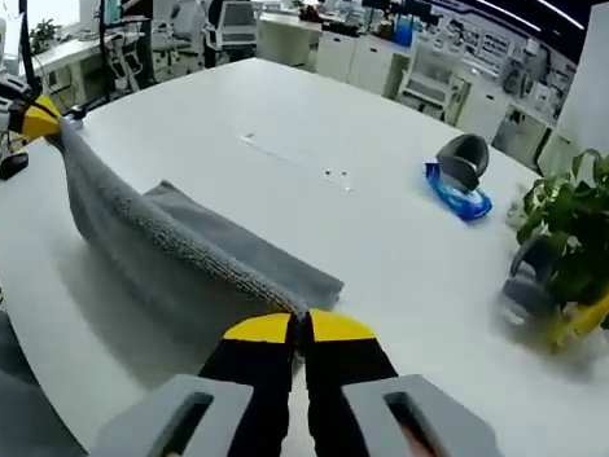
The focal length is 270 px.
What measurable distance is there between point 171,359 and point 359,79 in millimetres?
2799

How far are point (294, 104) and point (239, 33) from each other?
2313 millimetres

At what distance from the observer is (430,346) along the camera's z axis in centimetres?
30.8

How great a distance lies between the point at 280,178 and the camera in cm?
49.1

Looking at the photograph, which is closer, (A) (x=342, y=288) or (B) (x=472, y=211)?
(A) (x=342, y=288)

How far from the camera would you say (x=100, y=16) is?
100.7 cm

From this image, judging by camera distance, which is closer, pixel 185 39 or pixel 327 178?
pixel 327 178

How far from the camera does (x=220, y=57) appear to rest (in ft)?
8.426

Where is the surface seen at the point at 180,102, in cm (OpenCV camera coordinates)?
(-35.0, -34.7, 65.7)

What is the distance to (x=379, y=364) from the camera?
7.2 cm

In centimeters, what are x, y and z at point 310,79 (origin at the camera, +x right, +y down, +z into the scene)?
(2.7, -56.4, 93.3)

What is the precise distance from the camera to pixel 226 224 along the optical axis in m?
0.386

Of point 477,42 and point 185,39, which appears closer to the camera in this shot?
point 185,39

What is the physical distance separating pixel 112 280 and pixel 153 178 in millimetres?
219

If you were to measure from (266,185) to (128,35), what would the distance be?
225.2 centimetres

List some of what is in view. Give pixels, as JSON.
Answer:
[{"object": "towel", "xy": [174, 244]}]

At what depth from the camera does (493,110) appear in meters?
1.893

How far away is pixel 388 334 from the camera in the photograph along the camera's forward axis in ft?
1.038
